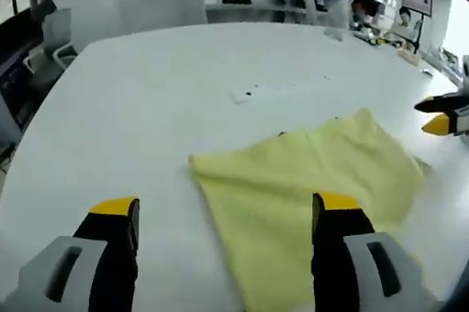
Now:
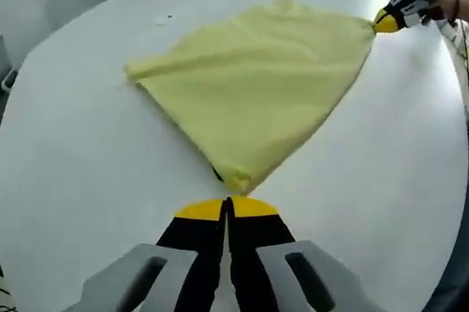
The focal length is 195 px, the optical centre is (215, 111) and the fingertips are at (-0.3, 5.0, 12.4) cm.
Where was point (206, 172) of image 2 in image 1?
[237, 307]
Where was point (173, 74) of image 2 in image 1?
[239, 191]
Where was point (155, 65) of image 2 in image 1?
[223, 173]
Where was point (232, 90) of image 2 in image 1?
[289, 241]
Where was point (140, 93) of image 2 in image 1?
[198, 193]
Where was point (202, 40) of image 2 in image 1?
[280, 155]
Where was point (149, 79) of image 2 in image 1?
[211, 185]
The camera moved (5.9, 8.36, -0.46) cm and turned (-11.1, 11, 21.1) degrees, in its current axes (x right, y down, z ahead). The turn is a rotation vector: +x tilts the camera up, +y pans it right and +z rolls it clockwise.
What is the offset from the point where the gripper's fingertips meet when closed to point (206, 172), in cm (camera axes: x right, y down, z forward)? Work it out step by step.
Same point in image 1: (237, 307)
Lens distortion: too large to triangulate
Depth by eye ≈ 15.0 cm
Right of the camera ≈ -0.7 cm
Down from the camera ≈ 4.9 cm
Offset = (right, down, depth) - fingertips = (-0.7, 4.9, 15.0) - (-0.3, 5.0, 12.4) = (-0.4, -0.1, 2.6) cm
Would the fingertips close on that exact spot? no
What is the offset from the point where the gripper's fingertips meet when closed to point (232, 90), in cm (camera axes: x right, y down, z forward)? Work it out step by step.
Same point in image 1: (289, 241)
Lens distortion: too large to triangulate
Depth by eye ≈ 18.8 cm
Right of the camera = (x - centre x) · depth / focal length = (232 - 215) · 18.8 / 195 = 1.6 cm
Down from the camera = (y - centre y) · depth / focal length = (90 - 111) · 18.8 / 195 = -2.0 cm
Offset = (right, down, depth) - fingertips = (1.6, -2.0, 18.8) - (-0.3, 5.0, 12.4) = (1.9, -7.0, 6.4) cm
Would the fingertips close on that exact spot? no
